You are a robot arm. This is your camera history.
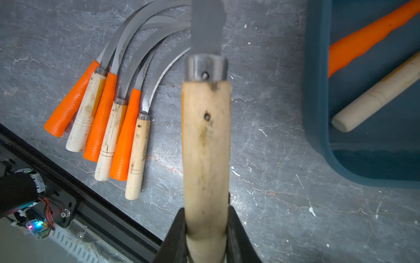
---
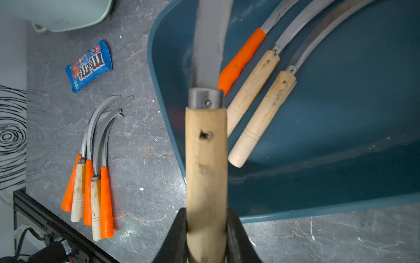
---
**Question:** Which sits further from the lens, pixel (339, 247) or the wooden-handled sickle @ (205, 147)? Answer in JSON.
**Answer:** {"estimate": "pixel (339, 247)"}

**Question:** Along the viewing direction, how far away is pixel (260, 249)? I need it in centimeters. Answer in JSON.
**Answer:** {"estimate_cm": 22.5}

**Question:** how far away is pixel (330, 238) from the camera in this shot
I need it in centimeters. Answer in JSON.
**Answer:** {"estimate_cm": 19.1}

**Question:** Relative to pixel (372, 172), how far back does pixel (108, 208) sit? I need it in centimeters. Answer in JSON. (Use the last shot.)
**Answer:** {"estimate_cm": 17.7}

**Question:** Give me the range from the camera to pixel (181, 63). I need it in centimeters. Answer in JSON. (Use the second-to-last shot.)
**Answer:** {"estimate_cm": 23.3}

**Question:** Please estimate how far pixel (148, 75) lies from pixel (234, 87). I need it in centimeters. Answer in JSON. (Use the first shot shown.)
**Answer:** {"estimate_cm": 14.1}

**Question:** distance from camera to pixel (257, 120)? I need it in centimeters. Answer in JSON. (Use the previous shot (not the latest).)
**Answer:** {"estimate_cm": 22.4}

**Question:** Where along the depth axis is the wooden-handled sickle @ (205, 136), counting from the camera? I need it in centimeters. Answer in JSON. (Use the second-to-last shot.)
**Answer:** {"estimate_cm": 5.6}

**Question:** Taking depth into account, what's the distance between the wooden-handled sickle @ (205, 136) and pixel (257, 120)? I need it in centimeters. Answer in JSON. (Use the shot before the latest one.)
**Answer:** {"estimate_cm": 18.6}

